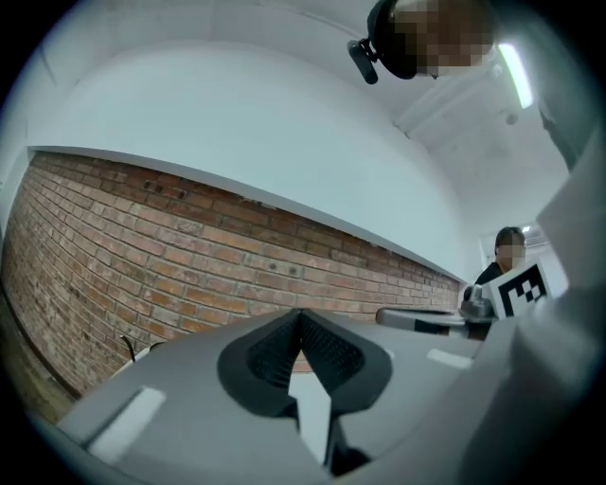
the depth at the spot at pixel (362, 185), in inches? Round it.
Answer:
roughly 24 in
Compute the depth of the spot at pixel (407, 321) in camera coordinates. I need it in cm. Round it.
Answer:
roughly 12 cm
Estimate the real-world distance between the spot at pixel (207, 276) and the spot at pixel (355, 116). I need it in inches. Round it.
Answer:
roughly 50 in
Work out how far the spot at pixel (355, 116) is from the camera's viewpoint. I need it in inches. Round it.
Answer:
roughly 31 in
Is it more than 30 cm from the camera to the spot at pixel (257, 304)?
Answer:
yes
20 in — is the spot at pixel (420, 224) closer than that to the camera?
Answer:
no
